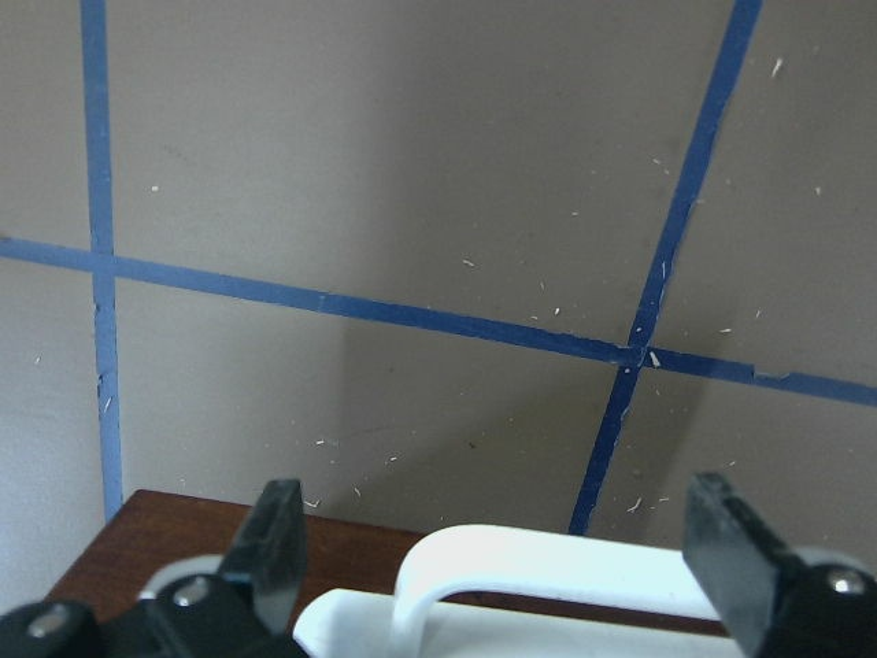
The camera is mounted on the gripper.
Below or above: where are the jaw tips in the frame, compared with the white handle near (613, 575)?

above

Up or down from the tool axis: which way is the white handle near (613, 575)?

down

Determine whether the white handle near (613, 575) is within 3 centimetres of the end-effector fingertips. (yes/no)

no

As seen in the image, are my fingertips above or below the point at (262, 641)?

above

